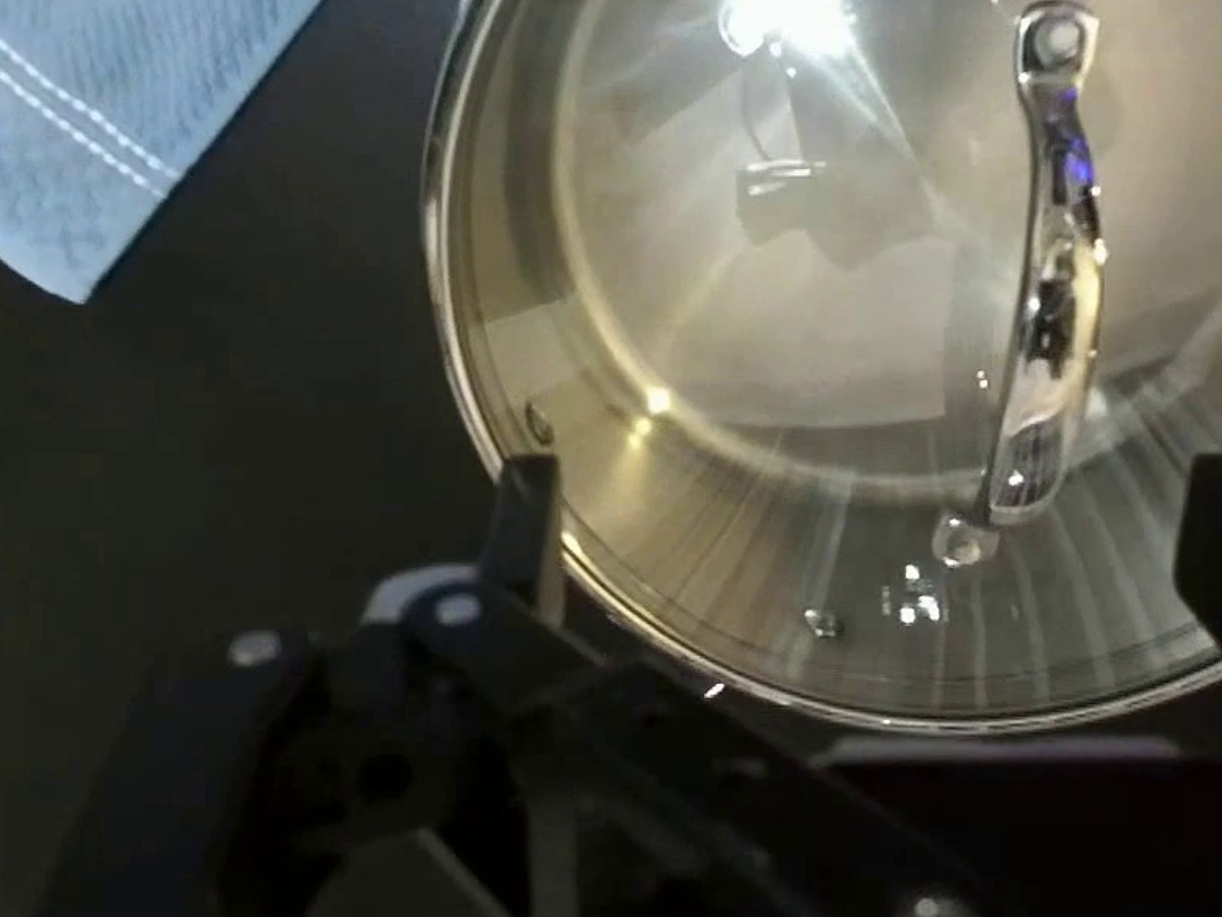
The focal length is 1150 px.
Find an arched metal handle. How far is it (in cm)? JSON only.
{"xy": [1049, 370], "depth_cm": 19.8}
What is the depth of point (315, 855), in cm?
11.2
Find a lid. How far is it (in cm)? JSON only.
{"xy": [853, 80], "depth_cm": 34.9}
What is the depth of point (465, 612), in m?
0.12
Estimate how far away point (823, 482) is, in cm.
39.5
